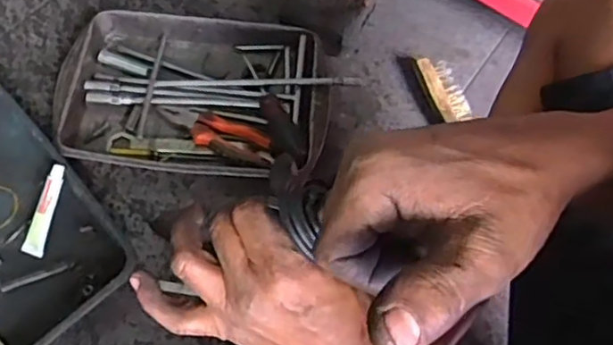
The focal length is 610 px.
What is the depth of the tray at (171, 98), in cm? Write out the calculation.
Opposite edges: (55, 82), (331, 107)
Actual size: about 38.5 cm
Size in pixels = sqrt((331 - 55)^2 + (107 - 82)^2) = 277 px
Depth = focal length * actual size / size in pixels = 610 * 38.5 / 277 = 84.8 cm
